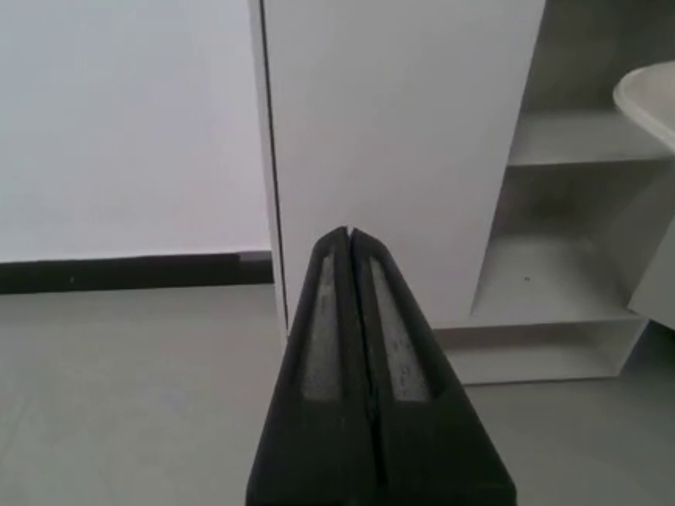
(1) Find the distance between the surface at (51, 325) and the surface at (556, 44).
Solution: The distance is about 0.74 m.
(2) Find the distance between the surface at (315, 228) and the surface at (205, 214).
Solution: The distance is about 0.28 m.
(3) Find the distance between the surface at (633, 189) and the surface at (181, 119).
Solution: The distance is about 0.52 m.
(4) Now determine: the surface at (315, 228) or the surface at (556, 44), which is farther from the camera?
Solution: The farther one is the surface at (556, 44).
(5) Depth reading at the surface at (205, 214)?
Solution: The camera is 0.68 m from the surface at (205, 214).
